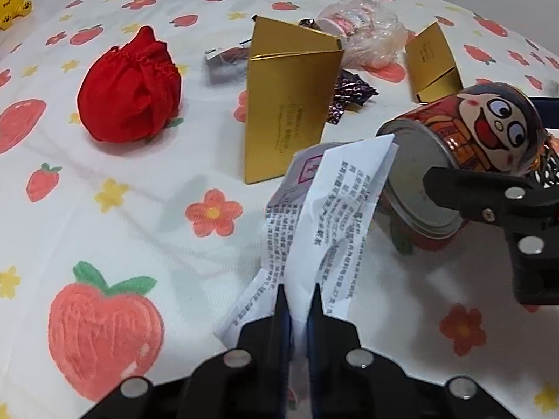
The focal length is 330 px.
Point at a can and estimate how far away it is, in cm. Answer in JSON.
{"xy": [487, 127], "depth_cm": 13.1}
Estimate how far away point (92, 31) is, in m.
0.324
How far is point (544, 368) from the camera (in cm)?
16.5
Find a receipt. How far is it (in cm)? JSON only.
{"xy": [319, 212], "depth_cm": 10.0}
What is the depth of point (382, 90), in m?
0.292
